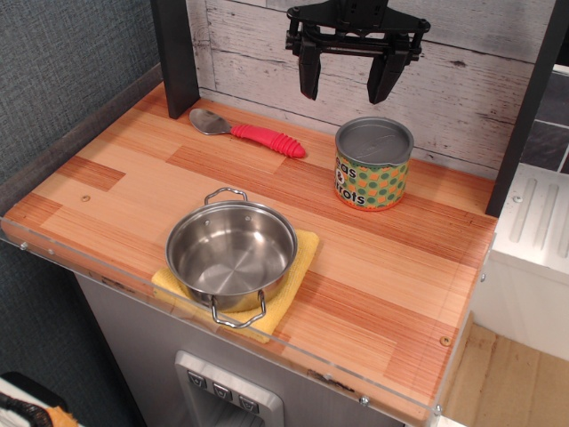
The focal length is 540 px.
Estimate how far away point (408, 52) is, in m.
0.392
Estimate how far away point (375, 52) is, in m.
0.401
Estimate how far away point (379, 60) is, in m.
0.423
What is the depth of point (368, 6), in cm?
36.5
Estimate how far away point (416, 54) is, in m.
0.403
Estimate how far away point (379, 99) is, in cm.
42.7
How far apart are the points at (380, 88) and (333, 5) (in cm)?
7.1
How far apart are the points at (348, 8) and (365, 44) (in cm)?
3.8
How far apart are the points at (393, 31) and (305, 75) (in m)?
0.070
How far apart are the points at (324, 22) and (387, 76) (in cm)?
6.5
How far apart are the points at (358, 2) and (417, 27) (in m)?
0.052
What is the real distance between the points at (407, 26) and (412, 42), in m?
0.016
